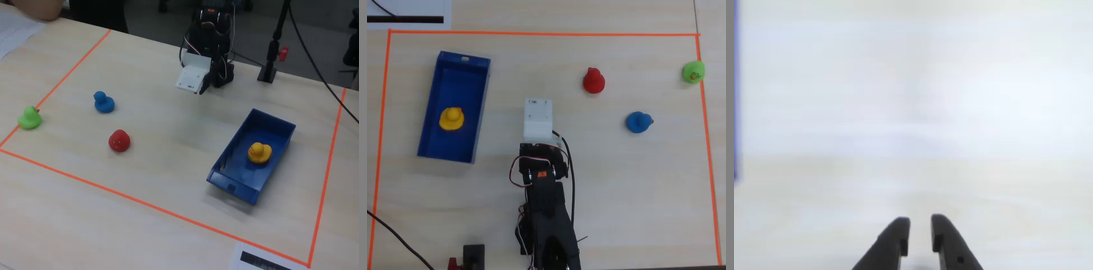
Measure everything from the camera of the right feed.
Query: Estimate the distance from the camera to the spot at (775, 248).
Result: 6.8 inches
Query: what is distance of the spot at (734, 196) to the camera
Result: 6.8 inches
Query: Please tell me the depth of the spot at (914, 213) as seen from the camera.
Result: 7.1 inches
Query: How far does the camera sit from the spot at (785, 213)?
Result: 6.9 inches
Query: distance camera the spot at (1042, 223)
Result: 7.2 inches
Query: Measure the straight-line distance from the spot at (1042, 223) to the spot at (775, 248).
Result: 8.5 inches
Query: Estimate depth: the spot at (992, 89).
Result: 7.4 inches
